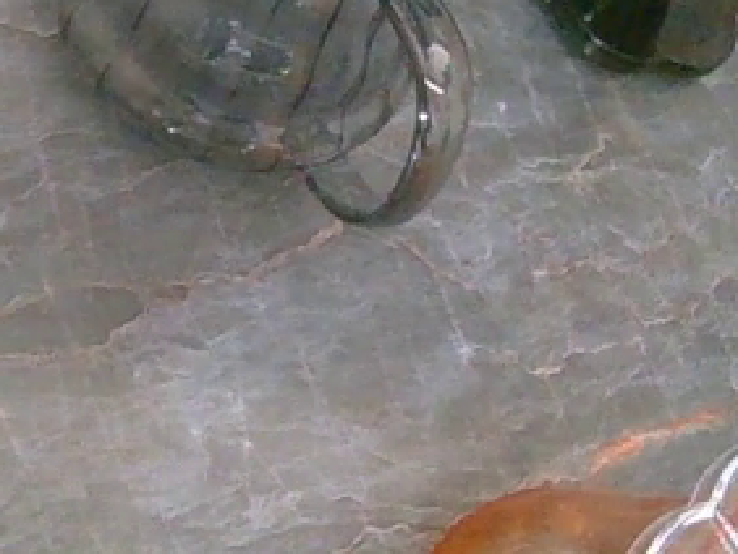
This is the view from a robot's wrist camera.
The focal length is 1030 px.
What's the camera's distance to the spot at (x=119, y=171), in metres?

0.28m

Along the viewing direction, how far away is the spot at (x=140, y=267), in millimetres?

269mm

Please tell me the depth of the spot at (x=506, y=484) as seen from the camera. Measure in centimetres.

29cm

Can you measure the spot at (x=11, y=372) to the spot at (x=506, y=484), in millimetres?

139mm

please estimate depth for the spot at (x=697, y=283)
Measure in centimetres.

35cm

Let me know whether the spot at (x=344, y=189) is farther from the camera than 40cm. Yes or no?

no

